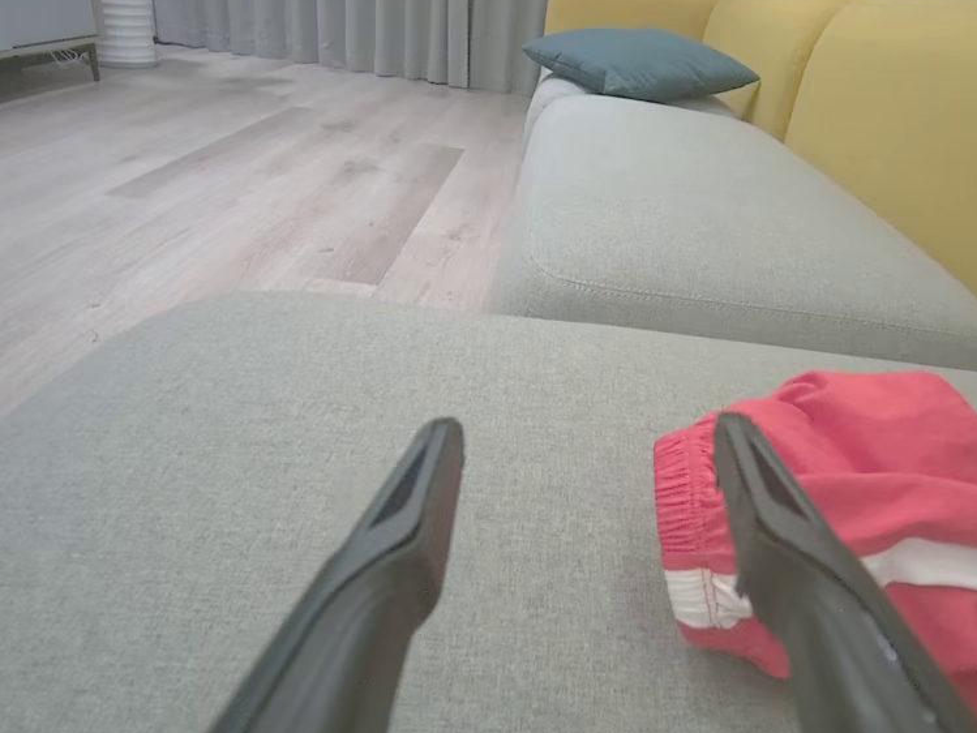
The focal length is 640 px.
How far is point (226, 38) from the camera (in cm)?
336.0
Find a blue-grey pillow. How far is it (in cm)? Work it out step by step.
Position in the image: (628, 63)
Edge pixels: (541, 65), (744, 65)
Apparent size = 744 - 541 = 203 px
Physical size: about 54.6 cm
Depth = focal length * physical size / apparent size = 640 * 54.6 / 203 = 172.1 cm
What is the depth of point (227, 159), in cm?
183.0
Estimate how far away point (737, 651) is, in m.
0.215
